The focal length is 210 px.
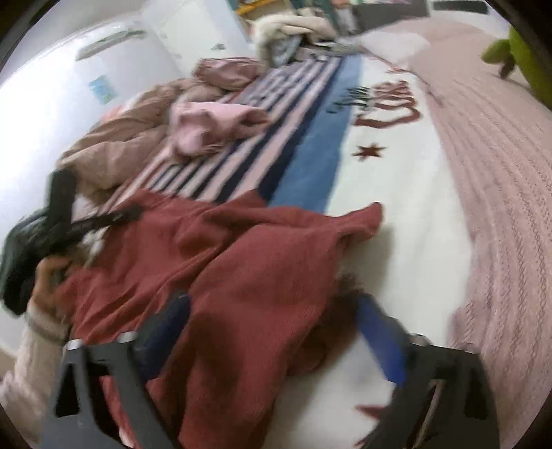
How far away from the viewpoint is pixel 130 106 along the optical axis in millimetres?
778

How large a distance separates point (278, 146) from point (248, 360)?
28.7cm

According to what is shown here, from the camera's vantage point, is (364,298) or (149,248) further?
(149,248)

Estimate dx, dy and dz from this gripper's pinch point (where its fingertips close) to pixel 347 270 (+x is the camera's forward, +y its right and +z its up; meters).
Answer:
(0.015, 0.053, 0.011)

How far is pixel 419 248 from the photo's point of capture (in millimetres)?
125

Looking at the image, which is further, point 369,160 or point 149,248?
point 149,248

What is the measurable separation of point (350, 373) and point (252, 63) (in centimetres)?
109.3

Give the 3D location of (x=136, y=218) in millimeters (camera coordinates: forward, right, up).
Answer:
(263, -194, 24)

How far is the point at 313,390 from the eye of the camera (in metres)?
0.104

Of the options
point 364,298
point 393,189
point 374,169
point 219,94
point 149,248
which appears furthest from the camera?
point 219,94

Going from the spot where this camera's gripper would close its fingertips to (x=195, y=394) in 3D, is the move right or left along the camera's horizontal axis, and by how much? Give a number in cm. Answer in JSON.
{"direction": "left", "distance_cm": 4.9}

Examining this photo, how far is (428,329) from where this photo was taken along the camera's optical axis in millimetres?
93

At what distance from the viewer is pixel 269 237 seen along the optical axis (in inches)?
5.50

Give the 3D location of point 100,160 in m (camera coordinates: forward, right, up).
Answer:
(0.531, -0.596, 0.262)

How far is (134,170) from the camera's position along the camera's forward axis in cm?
63.9

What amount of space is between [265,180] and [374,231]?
16.3 centimetres

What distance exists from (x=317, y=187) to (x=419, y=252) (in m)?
0.122

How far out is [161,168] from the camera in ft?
1.668

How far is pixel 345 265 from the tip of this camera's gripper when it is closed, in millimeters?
58

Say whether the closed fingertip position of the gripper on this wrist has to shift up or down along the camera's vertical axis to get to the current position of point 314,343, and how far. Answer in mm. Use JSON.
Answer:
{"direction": "down", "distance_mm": 31}

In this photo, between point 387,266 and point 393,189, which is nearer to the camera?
point 387,266

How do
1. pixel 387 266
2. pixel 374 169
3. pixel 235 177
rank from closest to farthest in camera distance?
pixel 387 266
pixel 374 169
pixel 235 177

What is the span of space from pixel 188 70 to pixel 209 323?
3.730 m

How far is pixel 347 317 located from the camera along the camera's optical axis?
12.2 centimetres

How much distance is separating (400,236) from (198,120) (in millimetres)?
392

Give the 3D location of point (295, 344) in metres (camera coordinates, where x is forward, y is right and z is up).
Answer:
(0.103, 0.013, -0.058)

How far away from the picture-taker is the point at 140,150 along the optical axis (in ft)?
2.126
